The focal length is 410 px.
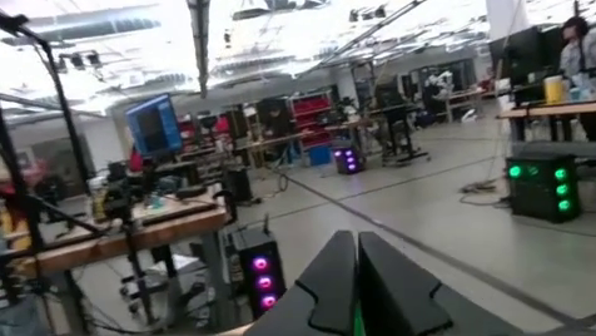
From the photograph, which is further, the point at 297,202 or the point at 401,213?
the point at 297,202

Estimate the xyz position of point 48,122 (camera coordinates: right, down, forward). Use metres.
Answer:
(-2.951, -0.538, 4.968)

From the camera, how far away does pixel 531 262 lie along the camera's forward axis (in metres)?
2.36

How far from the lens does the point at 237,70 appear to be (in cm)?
578.5

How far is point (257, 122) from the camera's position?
605.7 centimetres

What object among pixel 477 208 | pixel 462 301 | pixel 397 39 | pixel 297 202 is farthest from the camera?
pixel 397 39

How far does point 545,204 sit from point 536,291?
113.1 cm

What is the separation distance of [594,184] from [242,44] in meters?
4.46

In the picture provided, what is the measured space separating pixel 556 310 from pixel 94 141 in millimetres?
5147

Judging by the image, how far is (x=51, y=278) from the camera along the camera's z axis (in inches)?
63.98

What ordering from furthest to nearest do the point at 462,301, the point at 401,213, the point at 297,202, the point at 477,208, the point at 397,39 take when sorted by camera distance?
the point at 397,39, the point at 297,202, the point at 401,213, the point at 477,208, the point at 462,301

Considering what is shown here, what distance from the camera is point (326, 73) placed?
6.01 metres

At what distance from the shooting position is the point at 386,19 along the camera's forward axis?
581.2cm

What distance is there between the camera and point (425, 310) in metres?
0.06

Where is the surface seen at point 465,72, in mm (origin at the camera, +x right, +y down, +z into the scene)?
(2496, -1428, 5936)

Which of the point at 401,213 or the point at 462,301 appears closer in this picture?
the point at 462,301

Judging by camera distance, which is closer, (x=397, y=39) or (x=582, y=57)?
(x=582, y=57)

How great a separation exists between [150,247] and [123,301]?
1.54 meters

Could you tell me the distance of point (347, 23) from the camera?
5807mm

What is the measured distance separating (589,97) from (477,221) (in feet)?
3.96

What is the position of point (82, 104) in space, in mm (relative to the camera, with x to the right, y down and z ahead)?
(-2694, -788, 5237)

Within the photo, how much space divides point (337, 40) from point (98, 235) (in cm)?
482.8

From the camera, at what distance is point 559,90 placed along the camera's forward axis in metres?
2.92
